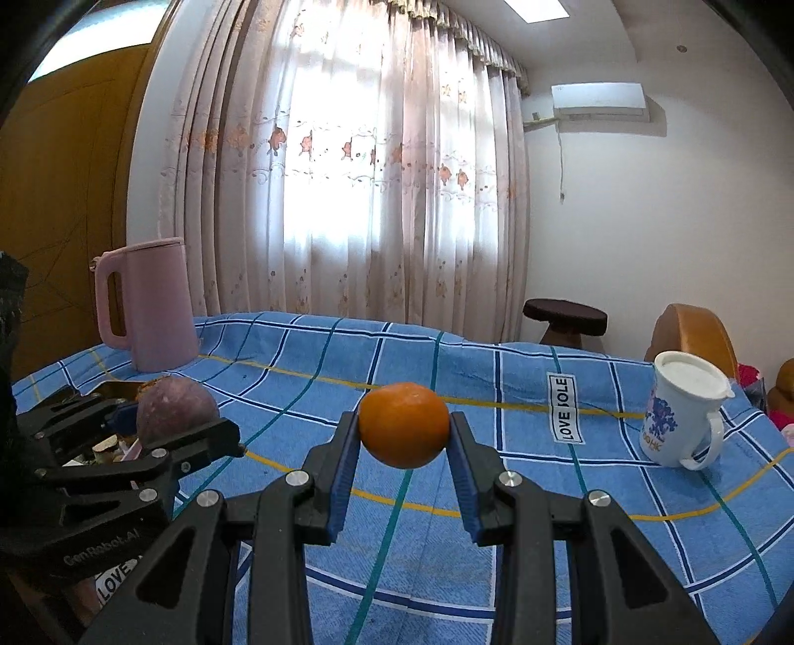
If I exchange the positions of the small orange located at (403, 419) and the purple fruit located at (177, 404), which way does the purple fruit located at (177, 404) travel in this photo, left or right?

right

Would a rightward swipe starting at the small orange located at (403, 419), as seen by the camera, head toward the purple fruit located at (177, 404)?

no

